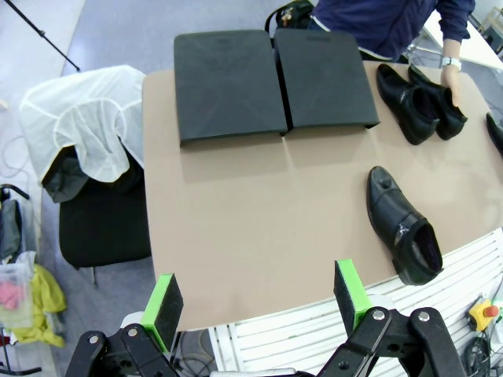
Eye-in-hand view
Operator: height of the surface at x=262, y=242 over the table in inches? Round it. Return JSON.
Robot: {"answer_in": 0}
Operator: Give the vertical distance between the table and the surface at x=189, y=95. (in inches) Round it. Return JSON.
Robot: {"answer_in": 3}
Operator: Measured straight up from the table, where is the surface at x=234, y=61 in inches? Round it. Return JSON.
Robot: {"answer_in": 4}
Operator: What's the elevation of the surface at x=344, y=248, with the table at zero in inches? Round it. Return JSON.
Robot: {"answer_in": 0}
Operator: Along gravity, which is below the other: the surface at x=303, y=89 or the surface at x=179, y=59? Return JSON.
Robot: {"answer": "surface at x=303, y=89"}
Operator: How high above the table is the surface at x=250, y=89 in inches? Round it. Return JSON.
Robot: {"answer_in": 3}
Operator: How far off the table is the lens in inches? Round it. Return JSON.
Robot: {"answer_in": 21}
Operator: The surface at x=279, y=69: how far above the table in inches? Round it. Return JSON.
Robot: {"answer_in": 3}
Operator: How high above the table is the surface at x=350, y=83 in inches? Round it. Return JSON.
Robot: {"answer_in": 3}
